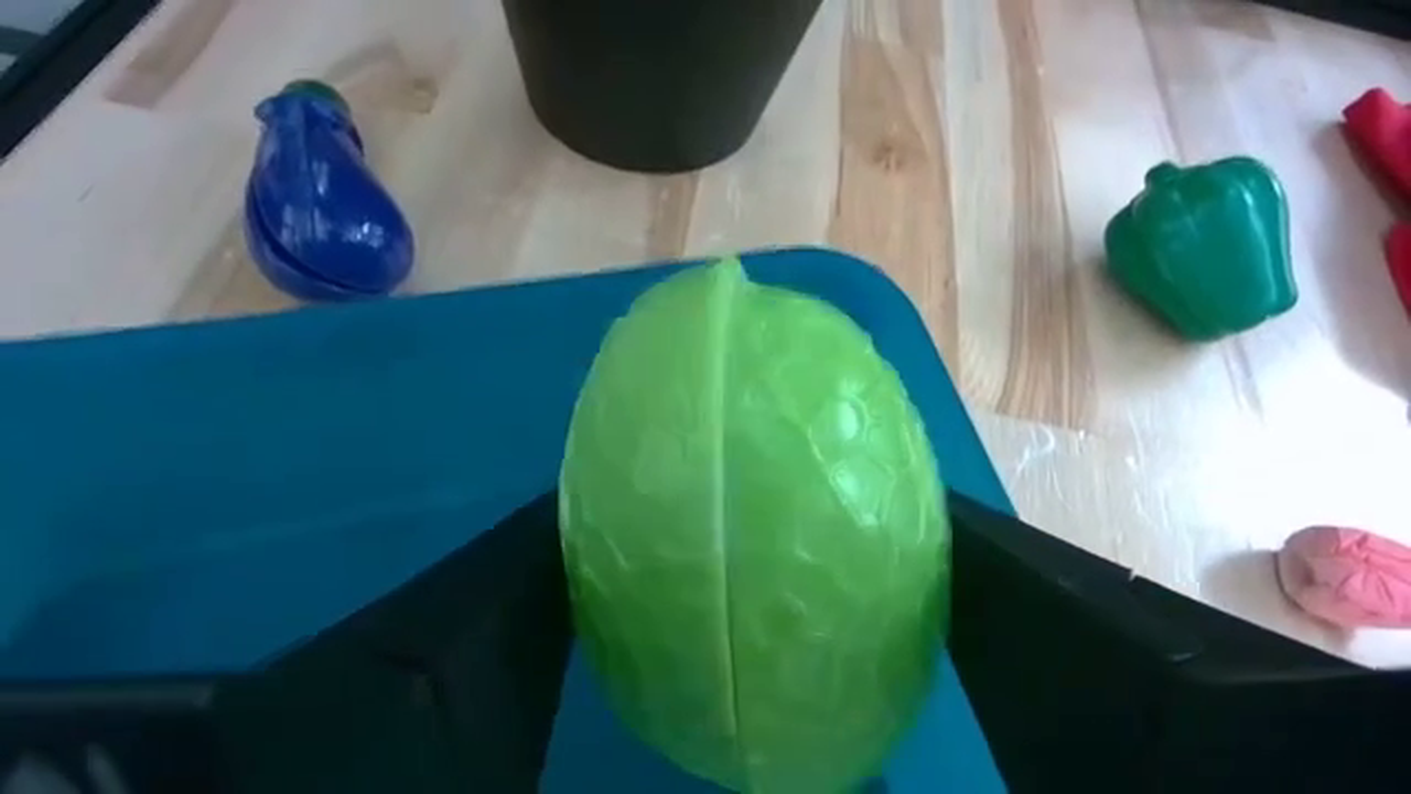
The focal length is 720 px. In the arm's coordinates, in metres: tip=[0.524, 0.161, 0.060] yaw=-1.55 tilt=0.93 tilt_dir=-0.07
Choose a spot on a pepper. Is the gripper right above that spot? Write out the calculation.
Pepper: at (1202, 243)
Going straight down, the gripper lands at: (769, 518)
Error right in the image ≈ 0.141 m
Error up in the image ≈ 0.106 m
Image right, in the arm's axes = (cos(yaw), sin(yaw)) = (cos(-1.55), sin(-1.55)) = (0.021, -1.000)
Image up, in the arm's axes = (-sin(yaw), cos(yaw)) = (1.000, 0.021)
Move = error right · image right + error up · image up = 0.141 · (0.021, -1.000) + 0.106 · (1.000, 0.021) = (0.109, -0.139) m
New position = tip + move = (0.524, 0.161) + (0.109, -0.139) = (0.633, 0.022) m
Length of the move = √(0.109² + (-0.139)²) = 0.177 m
Lined up (within 0.02 m)? 0.177 ≥ 0.02, so no
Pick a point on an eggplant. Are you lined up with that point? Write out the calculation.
Eggplant: at (327, 204)
Going straight down, the gripper lands at: (769, 518)
Error right in the image ≈ -0.096 m
Error up in the image ≈ 0.087 m
Image right, in the arm's axes = (cos(yaw), sin(yaw)) = (cos(-1.55), sin(-1.55)) = (0.021, -1.000)
Image up, in the arm's axes = (-sin(yaw), cos(yaw)) = (1.000, 0.021)
Move = error right · image right + error up · image up = -0.096 · (0.021, -1.000) + 0.087 · (1.000, 0.021) = (0.085, 0.098) m
New position = tip + move = (0.524, 0.161) + (0.085, 0.098) = (0.609, 0.259) m
Length of the move = √(0.085² + 0.098²) = 0.130 m
Lined up (within 0.02 m)? 0.130 ≥ 0.02, so no
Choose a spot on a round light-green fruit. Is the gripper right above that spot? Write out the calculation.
Round light-green fruit: at (750, 530)
Going straight down, the gripper lands at: (769, 518)
Error right in the image ≈ -0.009 m
Error up in the image ≈ -0.015 m
Image right, in the arm's axes = (cos(yaw), sin(yaw)) = (cos(-1.55), sin(-1.55)) = (0.021, -1.000)
Image up, in the arm's axes = (-sin(yaw), cos(yaw)) = (1.000, 0.021)
Move = error right · image right + error up · image up = -0.009 · (0.021, -1.000) + (-0.015) · (1.000, 0.021) = (-0.015, 0.009) m
New position = tip + move = (0.524, 0.161) + (-0.015, 0.009) = (0.509, 0.170) m
Length of the move = √((-0.015)² + 0.009²) = 0.017 m
Lined up (within 0.02 m)? 0.017 < 0.02, so yes
